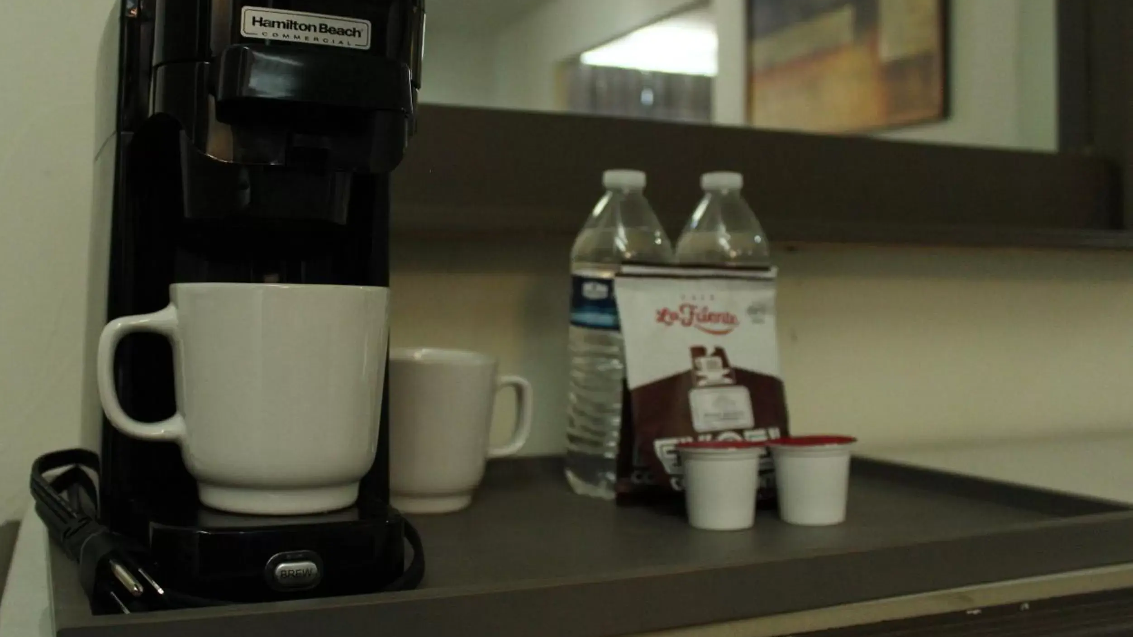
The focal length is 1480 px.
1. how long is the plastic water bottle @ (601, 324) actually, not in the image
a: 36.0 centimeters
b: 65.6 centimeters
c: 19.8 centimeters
c
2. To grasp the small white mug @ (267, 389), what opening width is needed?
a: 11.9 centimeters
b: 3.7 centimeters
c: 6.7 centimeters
a
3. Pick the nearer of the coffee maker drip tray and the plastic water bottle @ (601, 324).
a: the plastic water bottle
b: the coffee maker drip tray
b
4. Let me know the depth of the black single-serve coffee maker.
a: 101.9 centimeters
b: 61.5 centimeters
b
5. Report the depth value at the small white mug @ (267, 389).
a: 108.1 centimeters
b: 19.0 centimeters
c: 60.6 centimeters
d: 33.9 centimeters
c
